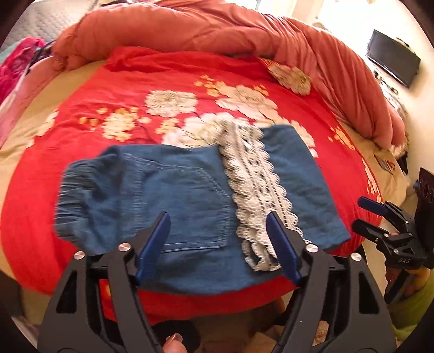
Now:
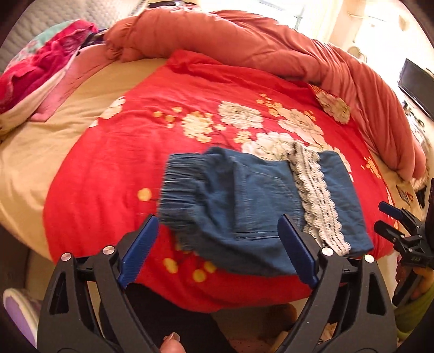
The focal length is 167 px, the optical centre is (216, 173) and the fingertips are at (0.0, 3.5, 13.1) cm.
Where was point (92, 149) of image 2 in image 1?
[25, 171]
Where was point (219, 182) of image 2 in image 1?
[113, 187]
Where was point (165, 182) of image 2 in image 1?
[60, 195]
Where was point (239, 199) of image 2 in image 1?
[127, 206]
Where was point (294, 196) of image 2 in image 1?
[222, 188]
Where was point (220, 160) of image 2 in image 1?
[113, 160]
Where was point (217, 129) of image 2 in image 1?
[140, 123]
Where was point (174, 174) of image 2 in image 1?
[67, 186]
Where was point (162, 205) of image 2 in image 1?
[56, 221]
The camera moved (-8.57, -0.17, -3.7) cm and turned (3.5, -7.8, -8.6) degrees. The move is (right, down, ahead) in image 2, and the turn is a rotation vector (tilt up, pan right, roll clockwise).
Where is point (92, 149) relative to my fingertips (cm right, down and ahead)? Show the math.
Same point in image 1: (25, 171)
Lens distortion: too large to triangulate
Estimated depth ≈ 20.9 cm
Right of the camera ≈ -19.6 cm
Down from the camera ≈ -3.7 cm
Offset = (right, down, depth) − fingertips = (-19.6, -3.7, 20.9) − (0.0, 3.5, 13.1) = (-19.6, -7.2, 7.8) cm
Between the fingers? no
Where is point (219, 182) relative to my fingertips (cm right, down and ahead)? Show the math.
Same point in image 1: (113, 187)
Lens distortion: too large to triangulate
Estimated depth ≈ 17.9 cm
Right of the camera = (x − centre x) × depth ÷ focal length = (219 − 216) × 17.9 ÷ 167 = 0.3 cm
Down from the camera = (y − centre y) × depth ÷ focal length = (182 − 173) × 17.9 ÷ 167 = 1.0 cm
Offset = (right, down, depth) − fingertips = (0.3, 1.0, 17.9) − (0.0, 3.5, 13.1) = (0.3, -2.5, 4.8) cm
Between the fingers? no
